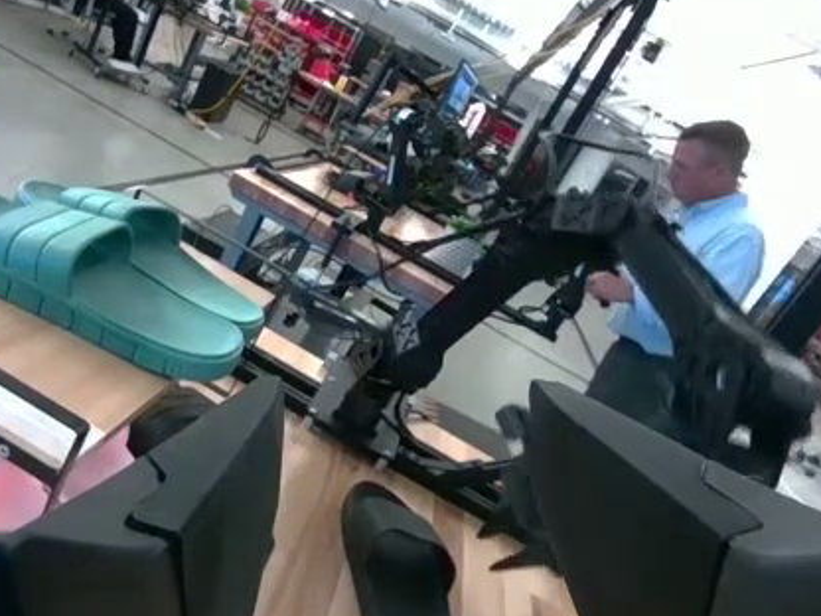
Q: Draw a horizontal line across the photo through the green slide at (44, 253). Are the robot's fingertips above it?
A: no
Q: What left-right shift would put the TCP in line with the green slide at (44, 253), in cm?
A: 24.1 centimeters to the left
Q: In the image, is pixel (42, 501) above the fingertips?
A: no
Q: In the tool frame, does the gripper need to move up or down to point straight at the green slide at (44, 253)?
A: down
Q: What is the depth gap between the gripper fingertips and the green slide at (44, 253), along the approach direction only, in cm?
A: 35.0 centimeters
